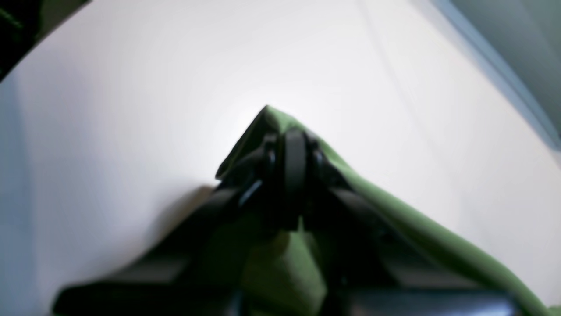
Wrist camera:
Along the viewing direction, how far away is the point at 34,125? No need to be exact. 17cm
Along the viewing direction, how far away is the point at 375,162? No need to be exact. 29cm
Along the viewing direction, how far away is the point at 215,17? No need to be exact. 26cm
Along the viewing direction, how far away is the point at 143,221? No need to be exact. 18cm
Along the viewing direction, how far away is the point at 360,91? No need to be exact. 32cm
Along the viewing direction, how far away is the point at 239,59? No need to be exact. 26cm
